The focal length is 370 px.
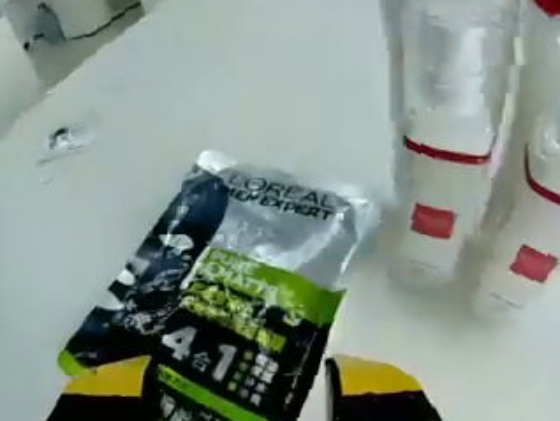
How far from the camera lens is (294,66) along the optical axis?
0.310 m

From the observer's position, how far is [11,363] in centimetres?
15.7

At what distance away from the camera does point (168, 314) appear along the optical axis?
0.167 meters

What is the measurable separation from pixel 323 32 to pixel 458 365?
1.075 ft

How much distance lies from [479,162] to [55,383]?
20.5cm

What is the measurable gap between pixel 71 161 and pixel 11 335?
0.517ft

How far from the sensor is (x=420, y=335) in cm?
14.9

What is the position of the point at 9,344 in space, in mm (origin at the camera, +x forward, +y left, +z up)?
(166, 156, -81)

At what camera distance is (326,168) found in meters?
0.221

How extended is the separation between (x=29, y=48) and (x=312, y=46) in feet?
14.759

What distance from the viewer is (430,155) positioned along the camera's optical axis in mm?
101

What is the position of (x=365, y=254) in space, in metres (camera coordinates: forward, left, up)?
(0.179, -0.042, -0.022)

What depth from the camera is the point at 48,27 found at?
10.202 feet

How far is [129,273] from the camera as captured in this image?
188 millimetres

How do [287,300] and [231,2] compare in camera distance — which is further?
[231,2]

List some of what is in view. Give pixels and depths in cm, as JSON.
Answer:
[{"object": "white tube", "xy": [435, 13], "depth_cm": 8.6}]

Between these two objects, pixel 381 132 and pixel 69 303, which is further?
pixel 381 132

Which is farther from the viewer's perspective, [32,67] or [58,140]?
[32,67]
